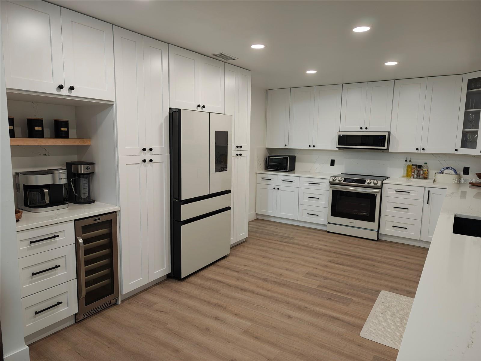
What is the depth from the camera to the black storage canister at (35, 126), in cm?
274.6
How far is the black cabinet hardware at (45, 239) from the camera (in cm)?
238.3
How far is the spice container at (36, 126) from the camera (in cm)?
274.6
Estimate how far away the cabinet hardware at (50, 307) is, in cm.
244.9
